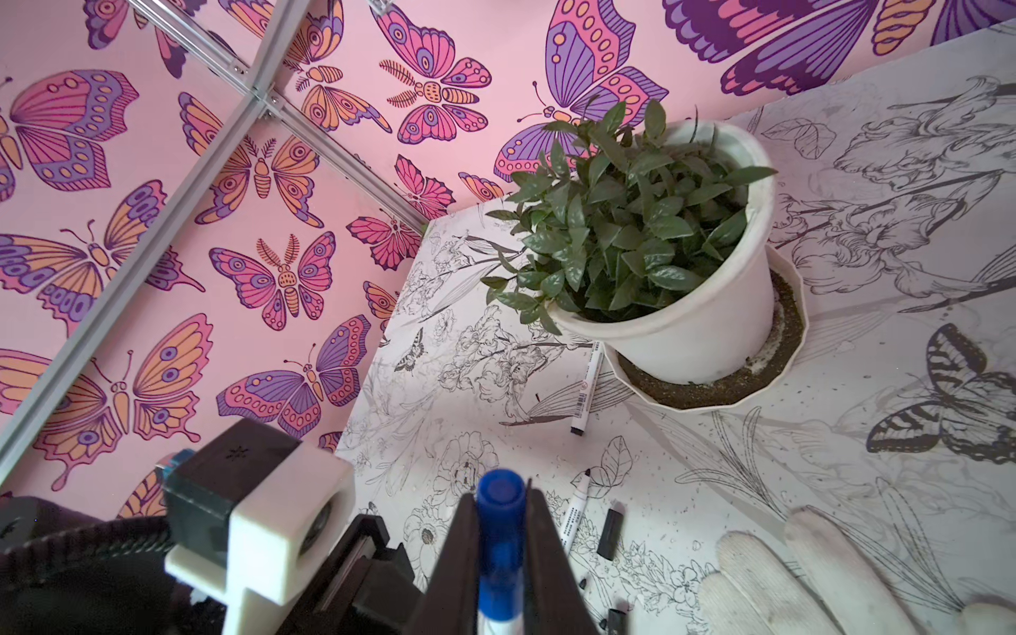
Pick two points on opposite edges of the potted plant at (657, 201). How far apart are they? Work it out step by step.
True size ~ 15.1 cm
Opposite edges: (600, 340), (691, 122)
Apparent size = sqrt((691 - 600)**2 + (340 - 122)**2) = 236 px
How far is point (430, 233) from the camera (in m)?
0.803
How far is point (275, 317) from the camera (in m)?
0.679
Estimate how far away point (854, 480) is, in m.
0.226
